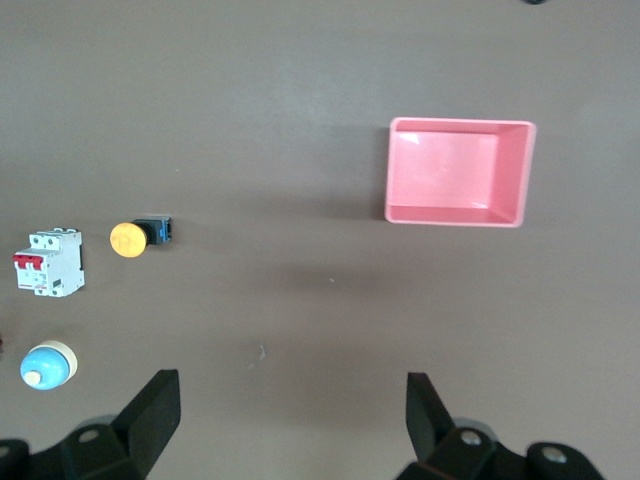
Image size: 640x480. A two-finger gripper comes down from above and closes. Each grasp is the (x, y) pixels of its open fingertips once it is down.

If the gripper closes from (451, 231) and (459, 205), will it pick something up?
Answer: Yes

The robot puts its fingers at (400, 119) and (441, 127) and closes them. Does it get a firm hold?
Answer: No

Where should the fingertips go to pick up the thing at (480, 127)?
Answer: [[444, 229], [446, 205]]

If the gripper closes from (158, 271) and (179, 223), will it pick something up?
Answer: No

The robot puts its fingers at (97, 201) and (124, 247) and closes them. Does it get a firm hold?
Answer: No

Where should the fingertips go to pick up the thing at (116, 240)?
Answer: [[128, 211], [152, 258]]

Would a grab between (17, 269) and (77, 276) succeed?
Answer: Yes

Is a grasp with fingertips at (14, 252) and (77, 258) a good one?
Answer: Yes

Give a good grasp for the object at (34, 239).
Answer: [[11, 268], [81, 263]]

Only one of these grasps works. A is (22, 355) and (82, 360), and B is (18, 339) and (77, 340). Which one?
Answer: A

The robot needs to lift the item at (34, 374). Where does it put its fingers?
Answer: [[31, 340], [73, 385]]

